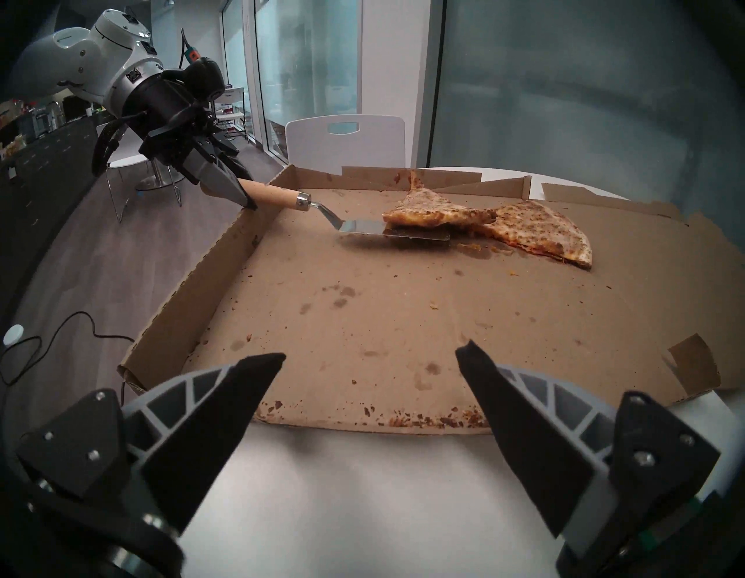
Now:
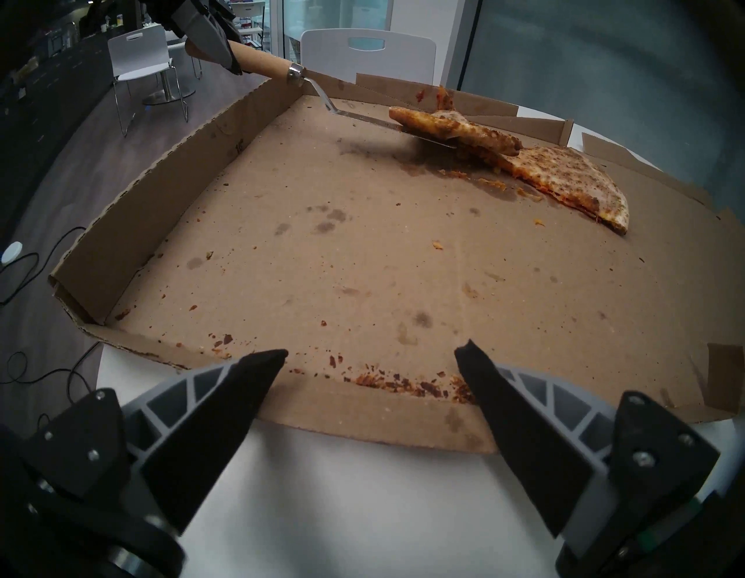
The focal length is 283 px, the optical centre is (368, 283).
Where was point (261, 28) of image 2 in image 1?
[242, 113]
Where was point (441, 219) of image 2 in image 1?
[432, 283]
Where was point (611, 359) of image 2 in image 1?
[591, 377]
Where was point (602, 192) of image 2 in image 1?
[564, 236]
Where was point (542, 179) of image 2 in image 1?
[511, 235]
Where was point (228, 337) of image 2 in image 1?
[279, 403]
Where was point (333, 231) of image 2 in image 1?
[347, 305]
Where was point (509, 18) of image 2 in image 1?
[466, 83]
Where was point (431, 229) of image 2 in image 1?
[425, 293]
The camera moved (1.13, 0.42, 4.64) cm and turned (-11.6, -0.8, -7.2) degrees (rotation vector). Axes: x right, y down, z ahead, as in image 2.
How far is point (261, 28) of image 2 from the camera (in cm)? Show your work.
In image 1: (242, 113)
Lens distortion: too large to triangulate
Depth ≈ 342.2 cm
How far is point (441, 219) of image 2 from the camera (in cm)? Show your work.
In image 1: (432, 283)
Lens distortion: small
Corrected for the turn = (432, 283) rotated by (11.6, 0.8, 7.2) degrees = (440, 234)
Parallax in y = 234 - 219 = 15 px
Pixels from centre = 234 - 283 = -49 px
Depth = (focal length × move down - pixels from centre × move ahead) / parallax = (283 × 0.42 - (-49) × 4.64) / 15 = (118.86 - (-227.36)) / 15 = 346.22 / 15 = 23.1 cm
